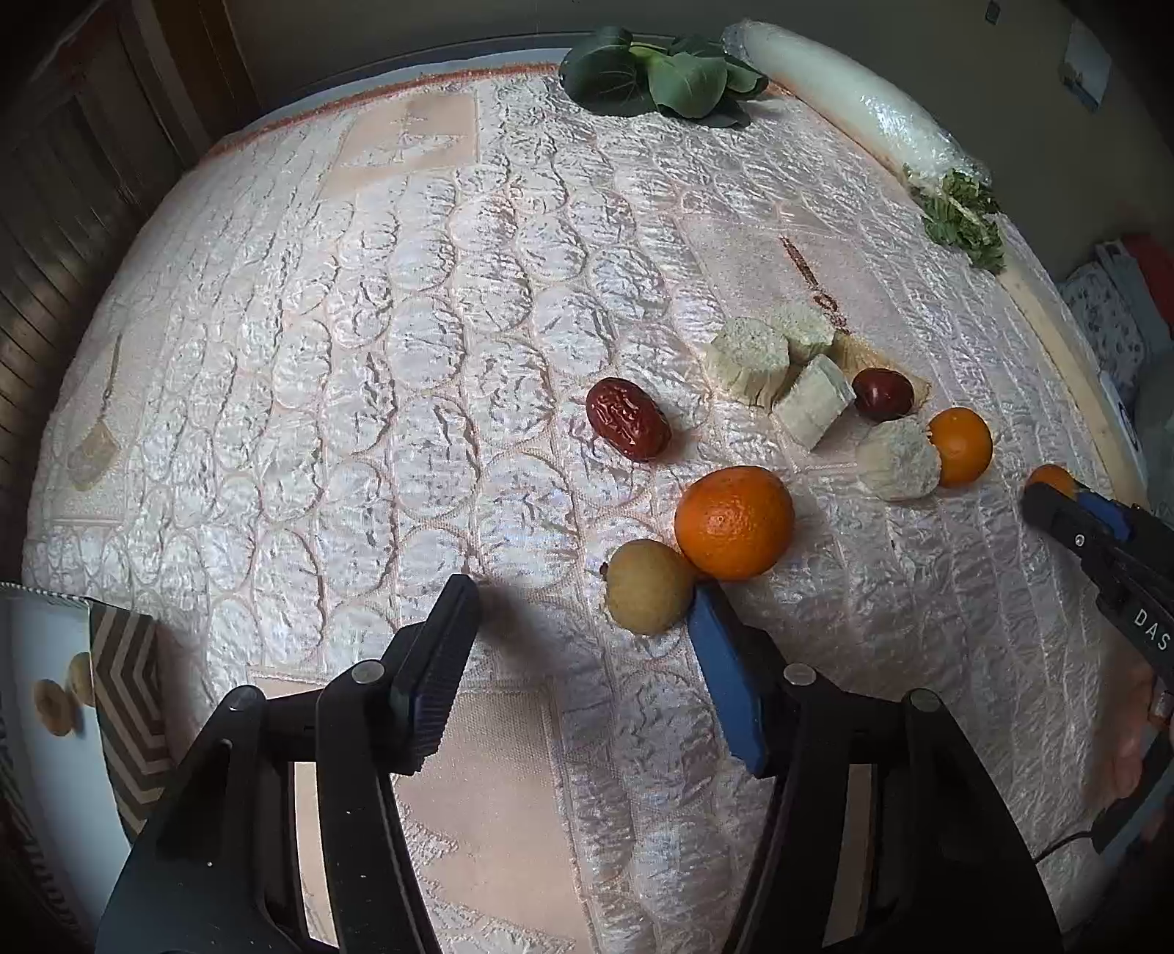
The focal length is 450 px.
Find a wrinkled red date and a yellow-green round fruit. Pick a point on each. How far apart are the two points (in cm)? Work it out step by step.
Wrinkled red date: pixel (629, 419), depth ~ 12.8 cm
Yellow-green round fruit: pixel (650, 585), depth ~ 10.8 cm
Gap in the image plane ~ 4.3 cm
Depth gap = 12.8 - 10.8 = 2.0 cm
Distance = sqrt(gap in the image plane**2 + depth gap**2) = sqrt(4.3**2 + 2.0**2) = 4.7 cm
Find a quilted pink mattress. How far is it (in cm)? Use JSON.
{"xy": [367, 331], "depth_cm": 15.6}
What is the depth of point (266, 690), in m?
0.11
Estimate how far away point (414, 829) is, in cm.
9.6
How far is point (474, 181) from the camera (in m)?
0.19
